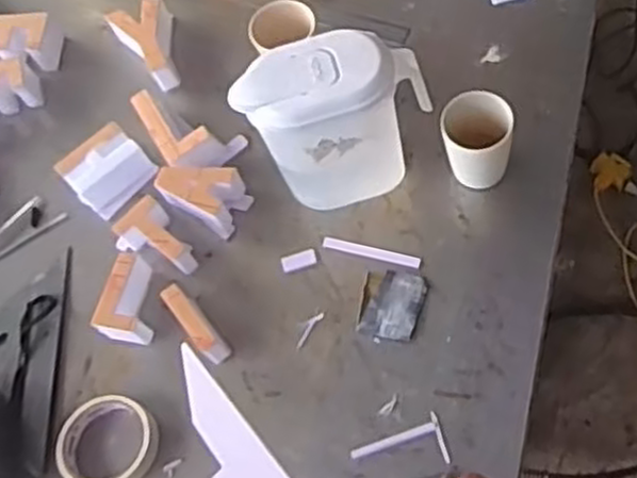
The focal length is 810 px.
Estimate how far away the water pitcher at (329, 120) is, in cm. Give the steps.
Opposite edges: (236, 112), (412, 51)
Real size ≈ 18.9 cm
Apparent size = √((412 - 236)² + (112 - 51)²) = 186 px
Distance = focal length · real size / apparent size = 810 · 18.9 / 186 = 82.3 cm
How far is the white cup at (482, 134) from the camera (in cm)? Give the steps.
Opposite edges: (477, 90), (477, 190)
Real size ≈ 10.7 cm
Apparent size = 190 - 90 = 100 px
Distance = focal length · real size / apparent size = 810 · 10.7 / 100 = 86.7 cm
